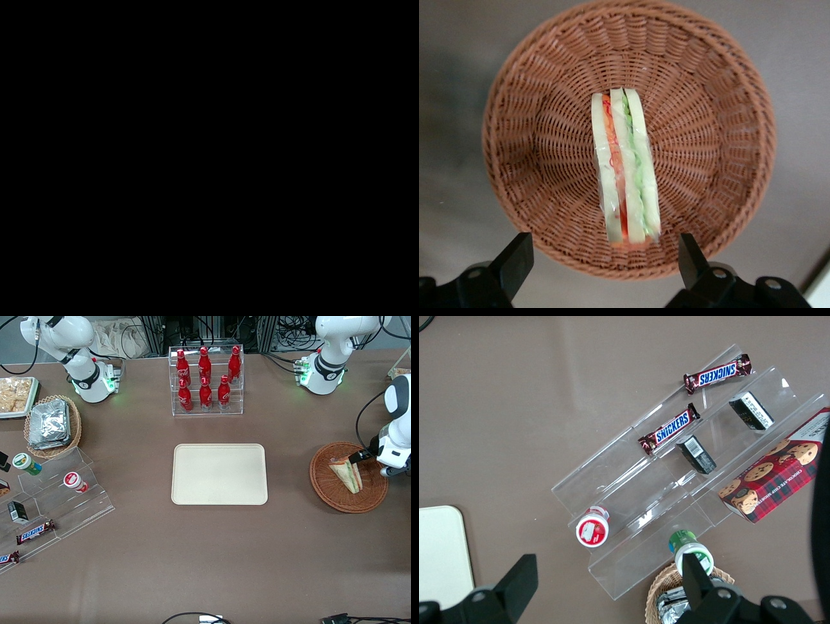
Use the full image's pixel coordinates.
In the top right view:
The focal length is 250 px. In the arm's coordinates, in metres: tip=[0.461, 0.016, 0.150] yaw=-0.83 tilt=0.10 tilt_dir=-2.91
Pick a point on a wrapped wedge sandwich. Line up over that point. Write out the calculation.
Wrapped wedge sandwich: at (624, 168)
Spot straight below the gripper: (613, 208)
Gap right in the picture ≈ 0.009 m
Gap up in the picture ≈ 0.029 m
Picture right, in the arm's axes = (cos(yaw), sin(yaw)) = (cos(-0.83), sin(-0.83)) = (0.675, -0.738)
Picture up, in the arm's axes = (-sin(yaw), cos(yaw)) = (0.738, 0.675)
Move = gap right · picture right + gap up · picture up = 0.009 · (0.675, -0.738) + 0.029 · (0.738, 0.675) = (0.027, 0.013) m
Target = tip + move = (0.461, 0.016) + (0.027, 0.013) = (0.488, 0.029) m
Length of the move = √(0.027² + 0.013²) = 0.030 m
Lined up already (within 0.02 m)? 0.030 ≥ 0.02, so no
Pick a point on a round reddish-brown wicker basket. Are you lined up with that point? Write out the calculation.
Round reddish-brown wicker basket: at (548, 134)
Spot straight below the gripper: (613, 208)
Gap right in the picture ≈ -0.083 m
Gap up in the picture ≈ 0.045 m
Picture right, in the arm's axes = (cos(yaw), sin(yaw)) = (cos(-0.83), sin(-0.83)) = (0.675, -0.738)
Picture up, in the arm's axes = (-sin(yaw), cos(yaw)) = (0.738, 0.675)
Move = gap right · picture right + gap up · picture up = -0.083 · (0.675, -0.738) + 0.045 · (0.738, 0.675) = (-0.023, 0.092) m
Target = tip + move = (0.461, 0.016) + (-0.023, 0.092) = (0.438, 0.108) m
Length of the move = √((-0.023)² + 0.092²) = 0.095 m
Lined up (within 0.02 m)? 0.095 ≥ 0.02, so no
